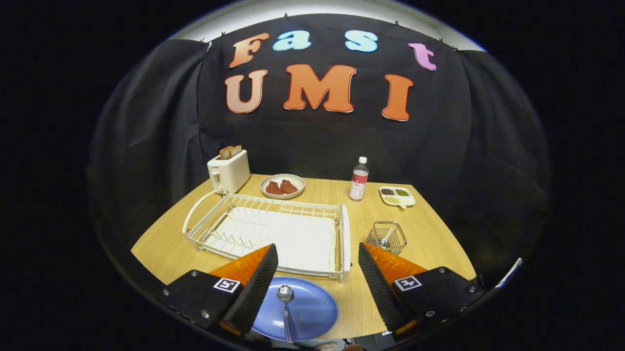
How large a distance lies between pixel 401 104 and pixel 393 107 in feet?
0.16

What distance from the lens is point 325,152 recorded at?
803mm

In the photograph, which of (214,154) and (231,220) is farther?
(214,154)

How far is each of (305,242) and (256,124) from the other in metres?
0.72

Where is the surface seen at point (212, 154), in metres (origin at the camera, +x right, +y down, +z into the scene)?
(-0.655, -0.201, 0.841)

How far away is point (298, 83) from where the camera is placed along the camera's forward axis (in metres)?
0.64

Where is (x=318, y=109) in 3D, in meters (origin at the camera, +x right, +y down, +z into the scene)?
(0.010, -0.404, 0.701)

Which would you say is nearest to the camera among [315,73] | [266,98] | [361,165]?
[361,165]

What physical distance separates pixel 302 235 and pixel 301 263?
0.10 m

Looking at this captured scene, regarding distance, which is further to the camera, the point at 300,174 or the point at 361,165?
the point at 300,174

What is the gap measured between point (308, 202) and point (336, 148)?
370 millimetres

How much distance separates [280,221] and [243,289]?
41.2 cm

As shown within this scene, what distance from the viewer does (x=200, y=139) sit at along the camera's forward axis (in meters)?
0.77

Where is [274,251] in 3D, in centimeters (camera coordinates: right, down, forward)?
(-3.9, 7.3, 13.0)

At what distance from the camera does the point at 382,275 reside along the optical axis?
83 millimetres

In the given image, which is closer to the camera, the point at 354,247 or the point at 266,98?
the point at 354,247

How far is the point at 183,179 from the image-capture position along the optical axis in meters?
0.71

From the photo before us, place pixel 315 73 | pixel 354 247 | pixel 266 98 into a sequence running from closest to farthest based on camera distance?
pixel 354 247
pixel 315 73
pixel 266 98

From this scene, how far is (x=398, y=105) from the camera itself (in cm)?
63.9

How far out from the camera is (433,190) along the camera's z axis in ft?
2.58

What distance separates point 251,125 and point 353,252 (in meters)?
0.82

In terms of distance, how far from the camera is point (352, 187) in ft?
1.90

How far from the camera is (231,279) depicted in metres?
0.07
